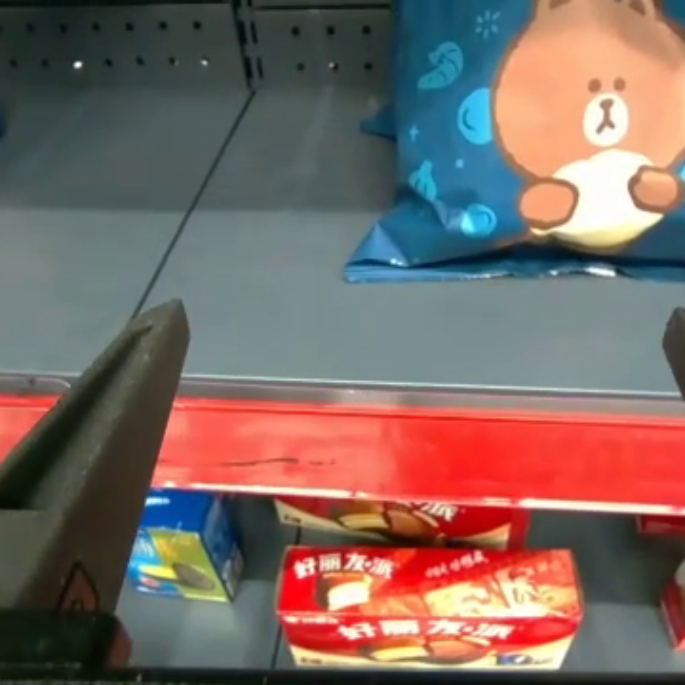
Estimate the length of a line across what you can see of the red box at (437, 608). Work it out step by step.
Actual size ~ 24.0 cm
Edge pixels: (278, 606), (581, 610)
Size in the image = sqrt((581 - 278)**2 + (610 - 606)**2) = 303 px
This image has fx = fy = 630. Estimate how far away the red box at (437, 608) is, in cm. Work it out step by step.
Distance from the camera = focal length * actual size / size in the image = 630 * 24.0 / 303 = 49.9 cm
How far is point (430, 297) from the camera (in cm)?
29.4
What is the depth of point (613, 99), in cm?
26.3
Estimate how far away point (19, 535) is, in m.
0.071
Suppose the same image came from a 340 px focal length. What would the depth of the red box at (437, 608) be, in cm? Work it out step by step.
Distance from the camera = focal length * actual size / size in the image = 340 * 24.0 / 303 = 26.9 cm
